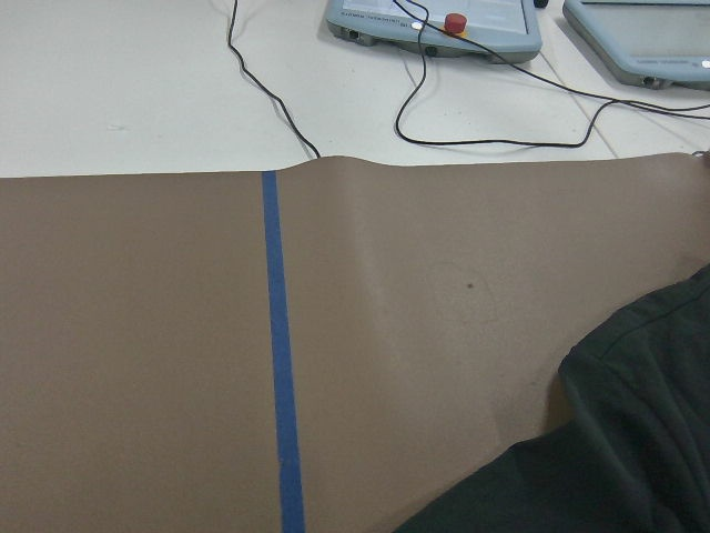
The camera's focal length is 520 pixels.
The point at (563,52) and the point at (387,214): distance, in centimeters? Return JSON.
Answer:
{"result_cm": 56}
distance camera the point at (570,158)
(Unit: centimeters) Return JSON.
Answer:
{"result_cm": 60}
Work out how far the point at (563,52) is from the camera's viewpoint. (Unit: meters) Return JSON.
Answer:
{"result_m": 0.76}
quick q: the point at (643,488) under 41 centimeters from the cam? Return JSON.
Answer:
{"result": true}
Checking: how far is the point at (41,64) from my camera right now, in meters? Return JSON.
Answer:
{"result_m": 0.61}
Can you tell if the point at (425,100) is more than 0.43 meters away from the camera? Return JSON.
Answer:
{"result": true}
